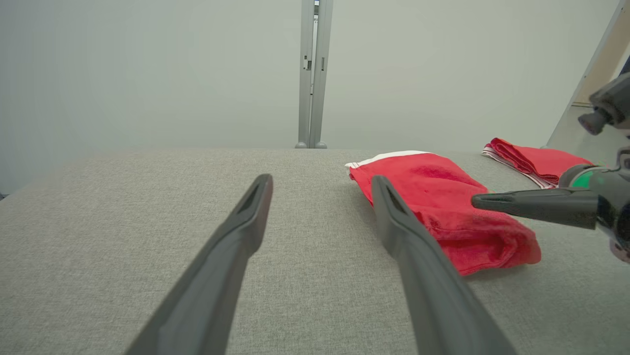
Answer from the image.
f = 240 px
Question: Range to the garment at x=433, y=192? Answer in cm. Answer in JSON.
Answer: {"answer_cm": 26.0}

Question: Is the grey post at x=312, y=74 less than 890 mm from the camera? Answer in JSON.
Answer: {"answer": true}

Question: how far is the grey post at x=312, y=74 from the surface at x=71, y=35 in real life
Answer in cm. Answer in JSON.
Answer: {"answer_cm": 63.0}

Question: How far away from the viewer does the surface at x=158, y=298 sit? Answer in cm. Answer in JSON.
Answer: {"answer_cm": 19.7}

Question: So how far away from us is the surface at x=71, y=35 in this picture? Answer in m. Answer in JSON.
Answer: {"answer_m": 0.568}

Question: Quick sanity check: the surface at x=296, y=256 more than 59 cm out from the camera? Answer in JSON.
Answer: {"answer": false}

